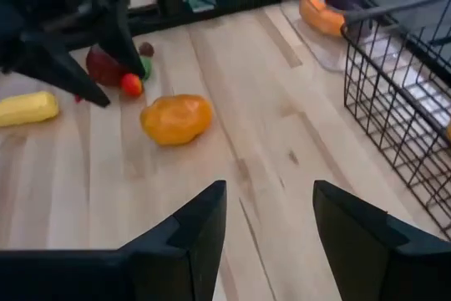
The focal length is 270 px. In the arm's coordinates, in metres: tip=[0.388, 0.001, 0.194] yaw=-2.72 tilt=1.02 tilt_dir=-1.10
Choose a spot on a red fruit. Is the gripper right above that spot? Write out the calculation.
Red fruit: at (130, 83)
Spot straight below the gripper: (276, 289)
Offset right in the image ~ -0.207 m
Offset up in the image ~ 0.280 m
Image right, in the arm's axes = (cos(yaw), sin(yaw)) = (cos(-2.72), sin(-2.72)) = (-0.912, -0.409)
Image up, in the arm's axes = (-sin(yaw), cos(yaw)) = (0.409, -0.912)
Move = offset right * image right + offset up * image up = -0.207 * (-0.912, -0.409) + 0.280 * (0.409, -0.912) = (0.303, -0.171) m
Goal = tip + move = (0.388, 0.001) + (0.303, -0.171) = (0.691, -0.170) m
Length of the move = sqrt(0.303**2 + (-0.171)**2) = 0.348 m
Lined up (within 0.02 m)? 0.348 >= 0.02, so no
